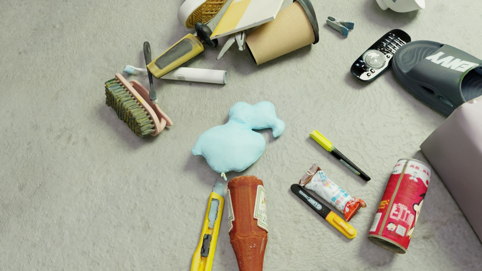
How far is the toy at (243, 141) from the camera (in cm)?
60.0
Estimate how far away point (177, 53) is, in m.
0.643
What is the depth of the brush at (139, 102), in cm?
65.5
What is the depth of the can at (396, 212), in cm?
51.2
